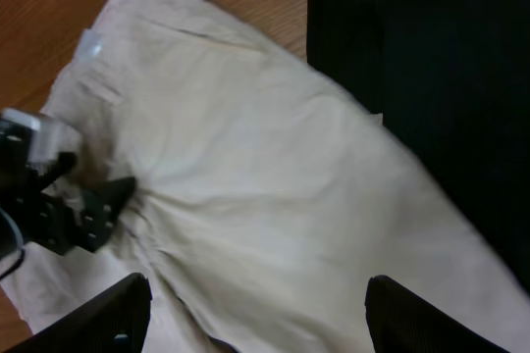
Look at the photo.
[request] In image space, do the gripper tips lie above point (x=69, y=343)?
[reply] yes
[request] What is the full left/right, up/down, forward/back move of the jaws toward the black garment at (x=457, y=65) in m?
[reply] 0.151 to the right / 0.048 up / 0.182 forward
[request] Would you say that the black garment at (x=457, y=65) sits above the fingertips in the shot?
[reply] yes
